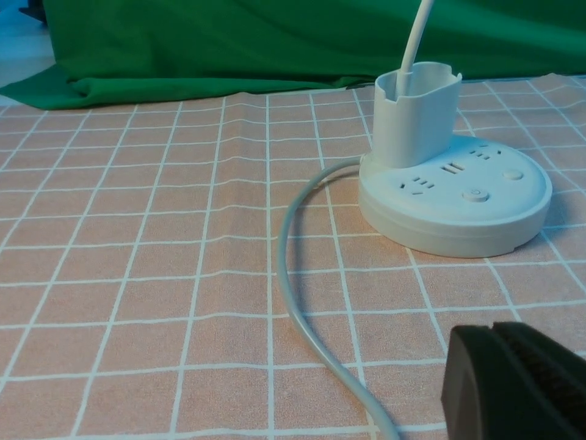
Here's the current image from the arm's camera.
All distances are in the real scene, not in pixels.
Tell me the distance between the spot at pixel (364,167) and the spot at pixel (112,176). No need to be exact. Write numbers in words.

twenty-two centimetres

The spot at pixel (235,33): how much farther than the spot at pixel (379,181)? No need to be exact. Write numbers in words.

twenty-two centimetres

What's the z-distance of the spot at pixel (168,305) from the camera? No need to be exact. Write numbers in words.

thirty-four centimetres

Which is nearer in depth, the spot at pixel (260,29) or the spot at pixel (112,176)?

the spot at pixel (112,176)

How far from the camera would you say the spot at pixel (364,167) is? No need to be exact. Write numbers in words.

forty-three centimetres

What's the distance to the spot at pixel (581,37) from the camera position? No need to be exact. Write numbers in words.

sixty-two centimetres

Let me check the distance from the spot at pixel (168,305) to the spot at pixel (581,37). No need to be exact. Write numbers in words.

fifty-four centimetres

